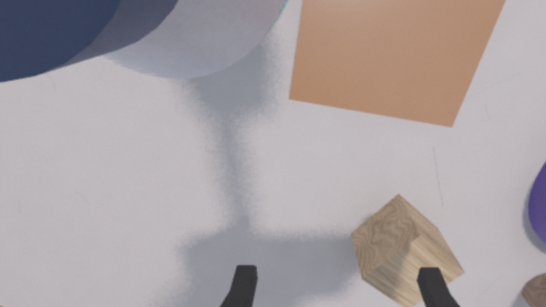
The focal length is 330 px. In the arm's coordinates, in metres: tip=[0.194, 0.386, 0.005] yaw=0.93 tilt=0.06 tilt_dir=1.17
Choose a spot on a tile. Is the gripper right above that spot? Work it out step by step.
Tile: pixel (403, 1)
Where the gripper would land: (325, 196)
Error right in the picture ≈ 0.031 m
Error up in the picture ≈ 0.098 m
Picture right, in the arm's axes = (cos(yaw), sin(yaw)) = (cos(0.93), sin(0.93)) = (0.598, 0.802)
Picture up, in the arm's axes = (-sin(yaw), cos(yaw)) = (-0.802, 0.598)
Move = error right × picture right + error up × picture up = 0.031 × (0.598, 0.802) + 0.098 × (-0.802, 0.598) = (-0.060, 0.083) m
Goal = tip + move = (0.194, 0.386) + (-0.060, 0.083) = (0.134, 0.469) m
Length of the move = √((-0.060)² + 0.083²) = 0.102 m
Lined up (within 0.02 m)? 0.102 ≥ 0.02, so no
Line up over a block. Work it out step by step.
Block: pixel (401, 252)
Where the gripper would land: (325, 196)
Error right in the picture ≈ 0.035 m
Error up in the picture ≈ -0.010 m
Picture right, in the arm's axes = (cos(yaw), sin(yaw)) = (cos(0.93), sin(0.93)) = (0.598, 0.802)
Picture up, in the arm's axes = (-sin(yaw), cos(yaw)) = (-0.802, 0.598)
Move = error right × picture right + error up × picture up = 0.035 × (0.598, 0.802) + (-0.010) × (-0.802, 0.598) = (0.029, 0.022) m
Goal = tip + move = (0.194, 0.386) + (0.029, 0.022) = (0.223, 0.408) m
Length of the move = √(0.029² + 0.022²) = 0.036 m
Lined up to begin with (within 0.02 m)? 0.036 ≥ 0.02, so no
